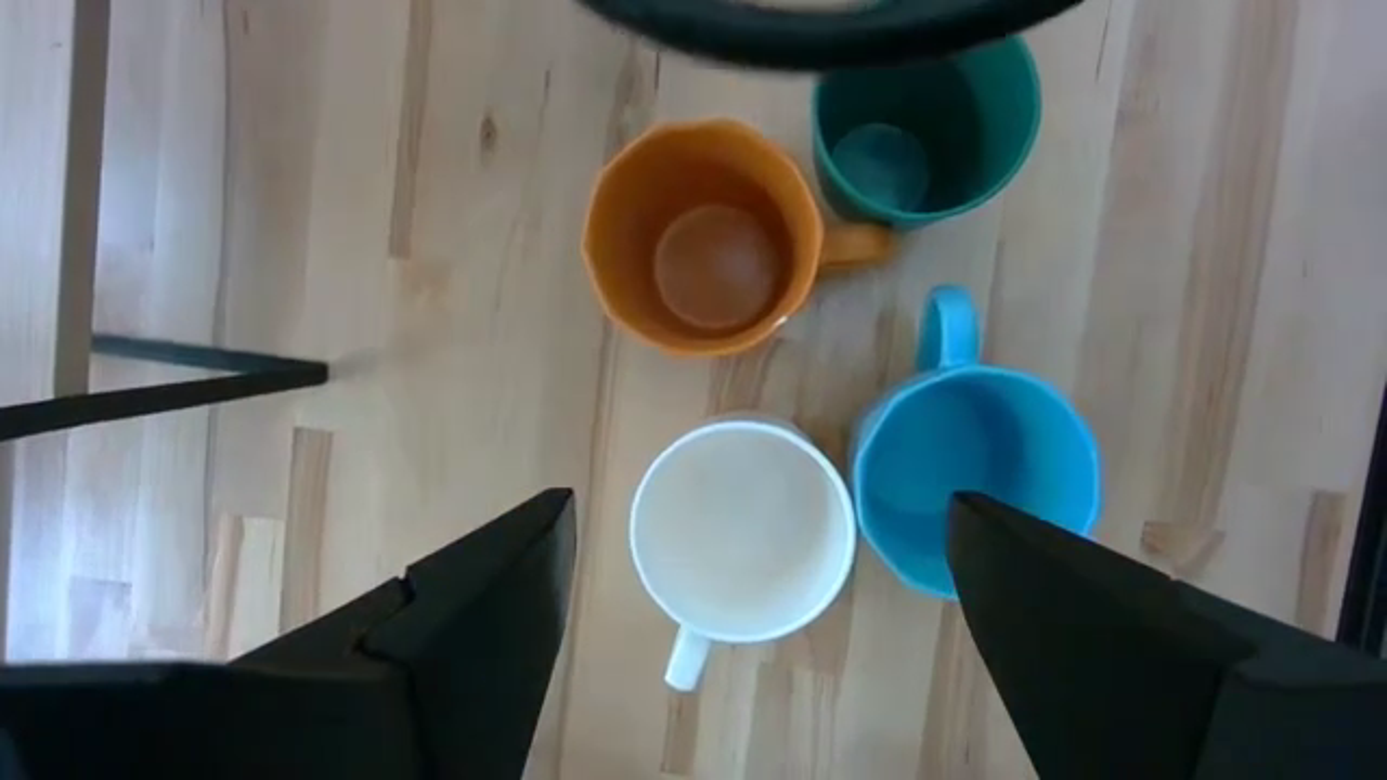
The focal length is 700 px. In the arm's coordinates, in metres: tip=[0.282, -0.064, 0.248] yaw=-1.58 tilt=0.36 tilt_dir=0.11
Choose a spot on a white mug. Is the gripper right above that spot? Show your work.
White mug: at (744, 527)
Going straight down, the gripper lands at: (747, 448)
Offset right in the picture ≈ -0.001 m
Offset up in the picture ≈ -0.034 m
Picture right, in the arm's axes = (cos(yaw), sin(yaw)) = (cos(-1.58), sin(-1.58)) = (-0.009, -1.000)
Picture up, in the arm's axes = (-sin(yaw), cos(yaw)) = (1.000, -0.009)
Move = offset right × picture right + offset up × picture up = -0.001 × (-0.009, -1.000) + (-0.034) × (1.000, -0.009) = (-0.034, 0.001) m
New position = tip + move = (0.282, -0.064) + (-0.034, 0.001) = (0.248, -0.063) m
Length of the move = √((-0.034)² + 0.001²) = 0.034 m
Lined up (within 0.02 m)? 0.034 ≥ 0.02, so no
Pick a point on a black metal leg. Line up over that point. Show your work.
Black metal leg: at (267, 375)
Going straight down, the gripper lands at: (747, 448)
Offset right in the picture ≈ -0.221 m
Offset up in the picture ≈ 0.032 m
Picture right, in the arm's axes = (cos(yaw), sin(yaw)) = (cos(-1.58), sin(-1.58)) = (-0.009, -1.000)
Picture up, in the arm's axes = (-sin(yaw), cos(yaw)) = (1.000, -0.009)
Move = offset right × picture right + offset up × picture up = -0.221 × (-0.009, -1.000) + 0.032 × (1.000, -0.009) = (0.034, 0.221) m
New position = tip + move = (0.282, -0.064) + (0.034, 0.221) = (0.316, 0.157) m
Length of the move = √(0.034² + 0.221²) = 0.224 m
Lined up to begin with (within 0.02 m)? 0.224 ≥ 0.02, so no
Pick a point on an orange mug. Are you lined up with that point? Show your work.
Orange mug: at (709, 245)
Going straight down, the gripper lands at: (747, 448)
Offset right in the picture ≈ -0.016 m
Offset up in the picture ≈ 0.095 m
Picture right, in the arm's axes = (cos(yaw), sin(yaw)) = (cos(-1.58), sin(-1.58)) = (-0.009, -1.000)
Picture up, in the arm's axes = (-sin(yaw), cos(yaw)) = (1.000, -0.009)
Move = offset right × picture right + offset up × picture up = -0.016 × (-0.009, -1.000) + 0.095 × (1.000, -0.009) = (0.095, 0.015) m
New position = tip + move = (0.282, -0.064) + (0.095, 0.015) = (0.377, -0.049) m
Length of the move = √(0.095² + 0.015²) = 0.096 m
Lined up (within 0.02 m)? 0.096 ≥ 0.02, so no
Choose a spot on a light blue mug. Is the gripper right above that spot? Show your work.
Light blue mug: at (969, 430)
Going straight down, the gripper lands at: (747, 448)
Offset right in the picture ≈ 0.110 m
Offset up in the picture ≈ 0.004 m
Picture right, in the arm's axes = (cos(yaw), sin(yaw)) = (cos(-1.58), sin(-1.58)) = (-0.009, -1.000)
Picture up, in the arm's axes = (-sin(yaw), cos(yaw)) = (1.000, -0.009)
Move = offset right × picture right + offset up × picture up = 0.110 × (-0.009, -1.000) + 0.004 × (1.000, -0.009) = (0.003, -0.110) m
New position = tip + move = (0.282, -0.064) + (0.003, -0.110) = (0.285, -0.174) m
Length of the move = √(0.003² + (-0.110)²) = 0.110 m
Lined up (within 0.02 m)? 0.110 ≥ 0.02, so no
